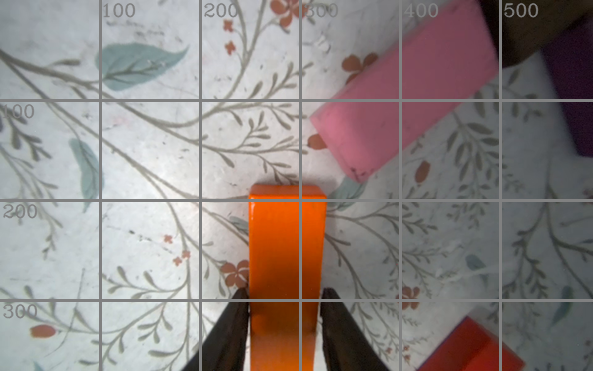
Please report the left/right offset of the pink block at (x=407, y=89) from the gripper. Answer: Right by 40 millimeters.
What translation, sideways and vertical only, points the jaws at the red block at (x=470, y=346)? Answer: Right by 95 millimeters / down by 31 millimeters.
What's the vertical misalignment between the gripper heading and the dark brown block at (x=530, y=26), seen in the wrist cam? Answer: Up by 100 millimeters.
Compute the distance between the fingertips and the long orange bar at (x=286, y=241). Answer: 34 millimeters.
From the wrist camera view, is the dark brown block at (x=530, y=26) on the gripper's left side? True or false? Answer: False.
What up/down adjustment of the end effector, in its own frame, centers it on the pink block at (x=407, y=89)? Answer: Up by 82 millimeters.
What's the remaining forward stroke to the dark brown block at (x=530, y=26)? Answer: 23 millimeters.
